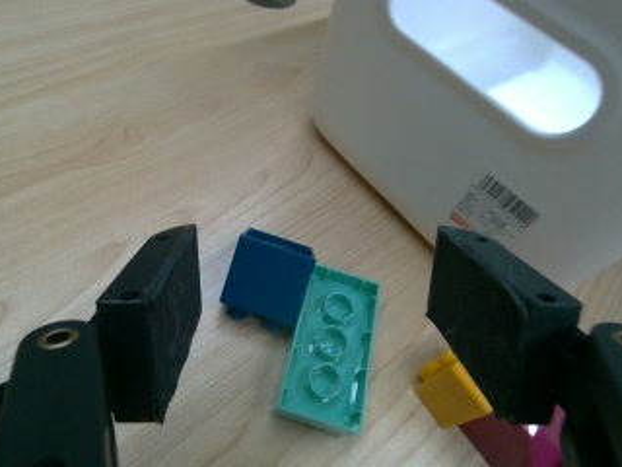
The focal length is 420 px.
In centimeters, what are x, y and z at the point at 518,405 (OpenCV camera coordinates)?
(3.5, 2.9, 7.5)

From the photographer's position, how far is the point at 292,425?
159 mm

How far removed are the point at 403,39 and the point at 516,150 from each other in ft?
0.199

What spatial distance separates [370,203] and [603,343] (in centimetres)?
17.0

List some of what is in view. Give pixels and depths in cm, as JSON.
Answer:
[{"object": "orange brick", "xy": [448, 388], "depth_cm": 16.2}, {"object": "blue brick", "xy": [267, 279], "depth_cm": 16.5}, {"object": "green plate", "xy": [327, 347], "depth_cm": 17.2}]

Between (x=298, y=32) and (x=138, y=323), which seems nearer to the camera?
(x=138, y=323)

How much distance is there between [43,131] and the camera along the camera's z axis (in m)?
0.205

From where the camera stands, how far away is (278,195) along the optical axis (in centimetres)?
22.1

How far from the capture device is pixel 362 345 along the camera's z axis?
0.176 m

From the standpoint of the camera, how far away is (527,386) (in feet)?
0.242

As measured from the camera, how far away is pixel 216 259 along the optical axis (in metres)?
0.190

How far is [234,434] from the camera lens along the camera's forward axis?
15.2cm

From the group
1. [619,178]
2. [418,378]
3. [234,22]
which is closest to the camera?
[619,178]

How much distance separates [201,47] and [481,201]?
204 millimetres

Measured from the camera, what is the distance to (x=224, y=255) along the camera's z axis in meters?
0.192

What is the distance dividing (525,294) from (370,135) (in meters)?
0.148

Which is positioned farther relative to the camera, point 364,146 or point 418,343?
point 364,146

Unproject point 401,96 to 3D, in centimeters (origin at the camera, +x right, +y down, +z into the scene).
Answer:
(3.8, -5.8, 18.3)
